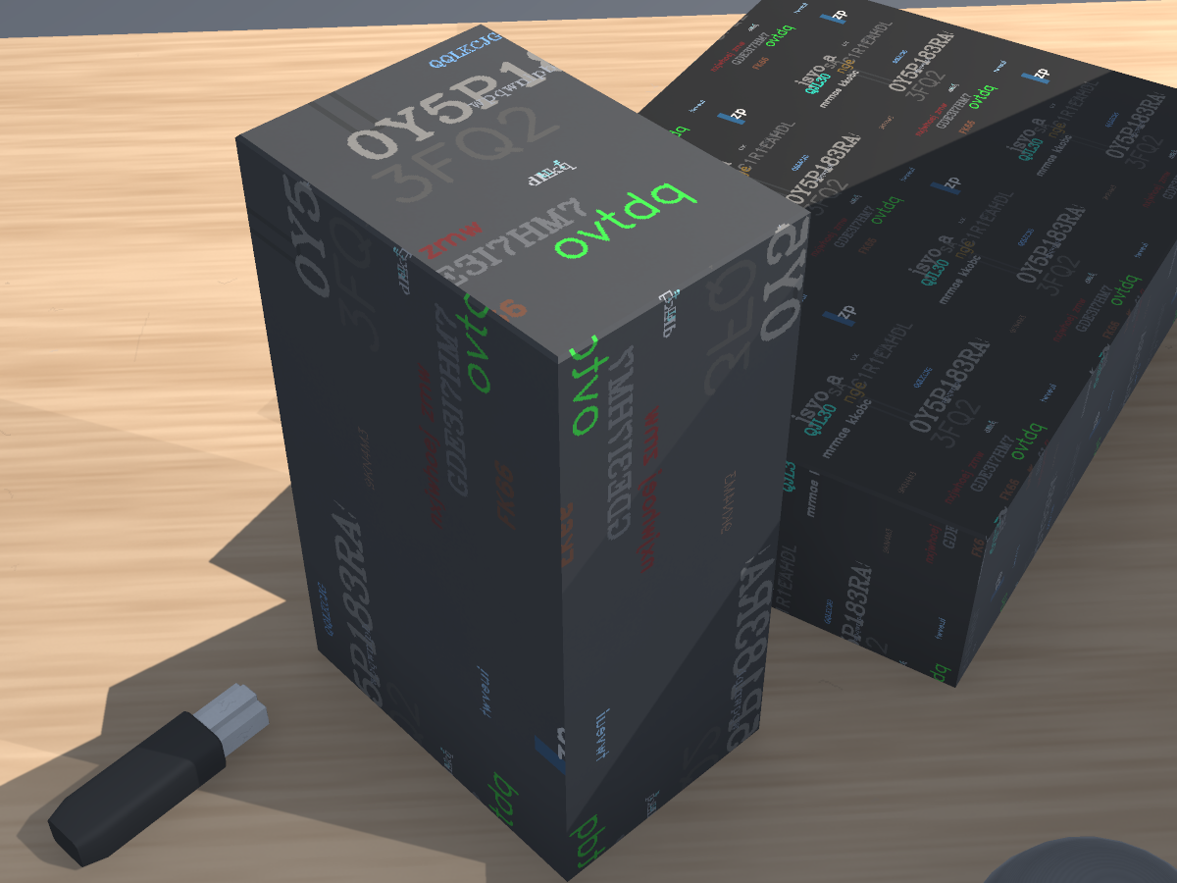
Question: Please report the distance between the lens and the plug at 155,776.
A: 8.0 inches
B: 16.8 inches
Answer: B

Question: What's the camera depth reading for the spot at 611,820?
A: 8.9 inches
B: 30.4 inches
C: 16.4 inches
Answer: C

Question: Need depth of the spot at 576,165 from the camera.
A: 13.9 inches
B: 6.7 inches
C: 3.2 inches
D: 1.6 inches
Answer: A

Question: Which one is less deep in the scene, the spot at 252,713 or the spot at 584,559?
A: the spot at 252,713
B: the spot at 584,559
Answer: B

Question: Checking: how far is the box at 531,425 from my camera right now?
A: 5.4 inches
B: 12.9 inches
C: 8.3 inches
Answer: B

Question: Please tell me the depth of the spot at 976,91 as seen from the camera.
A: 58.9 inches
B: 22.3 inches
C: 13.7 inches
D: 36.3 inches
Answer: B

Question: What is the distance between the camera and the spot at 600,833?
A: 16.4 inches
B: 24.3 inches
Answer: A

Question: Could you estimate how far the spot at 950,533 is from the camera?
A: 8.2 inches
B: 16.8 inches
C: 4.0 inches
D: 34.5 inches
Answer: B

